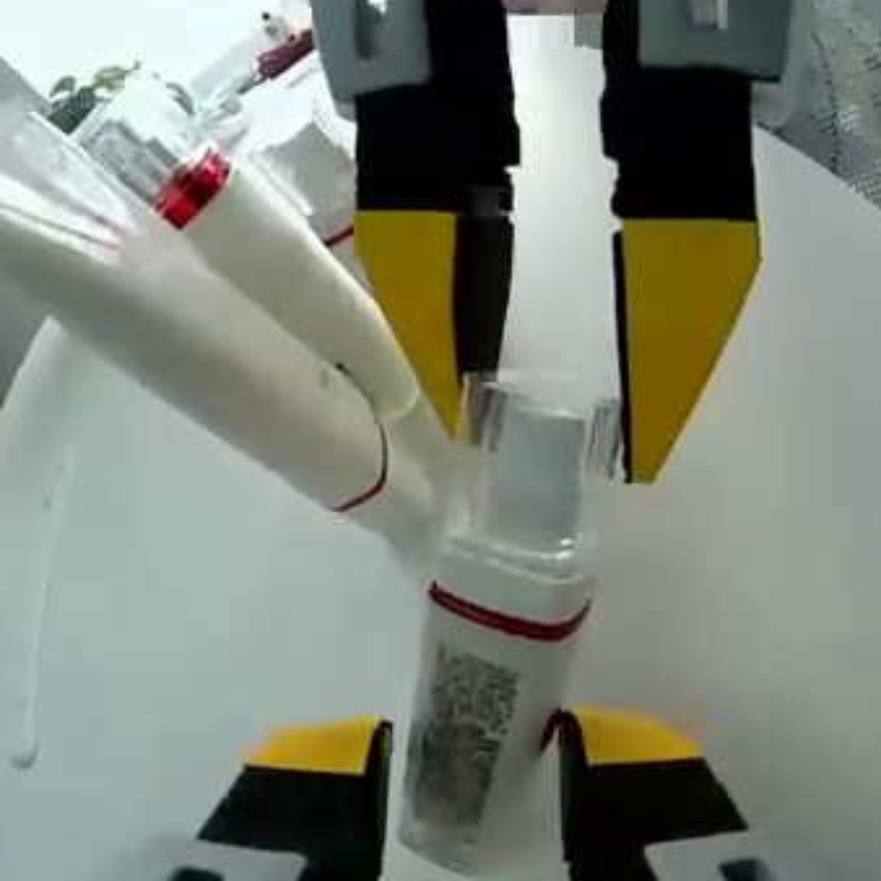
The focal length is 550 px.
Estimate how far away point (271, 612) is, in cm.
21.5
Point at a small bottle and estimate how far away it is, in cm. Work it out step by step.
Position in the image: (508, 606)
Opposite edges: (426, 610), (577, 636)
Size in the image = sqrt((577 - 426)^2 + (636 - 610)^2) = 153 px
Physical size ≈ 2.8 cm
Depth = focal length * physical size / size in the image = 550 * 2.8 / 153 = 10.1 cm
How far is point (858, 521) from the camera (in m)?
0.122
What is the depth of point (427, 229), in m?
0.086
